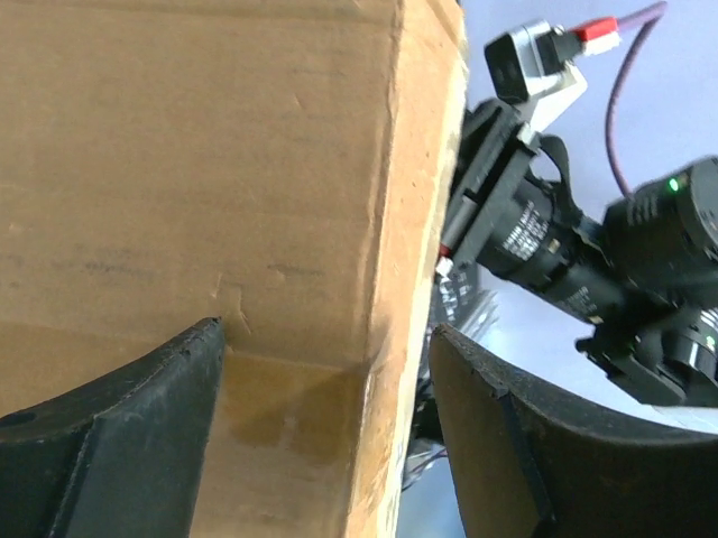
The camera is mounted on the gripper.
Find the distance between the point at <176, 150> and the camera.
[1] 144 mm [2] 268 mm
1
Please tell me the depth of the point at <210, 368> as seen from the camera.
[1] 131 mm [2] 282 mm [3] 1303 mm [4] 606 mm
1
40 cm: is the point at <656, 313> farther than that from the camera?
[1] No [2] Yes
1
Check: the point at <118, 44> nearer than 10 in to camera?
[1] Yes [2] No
1
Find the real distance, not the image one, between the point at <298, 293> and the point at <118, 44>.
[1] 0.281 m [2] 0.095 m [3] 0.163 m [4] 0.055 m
2
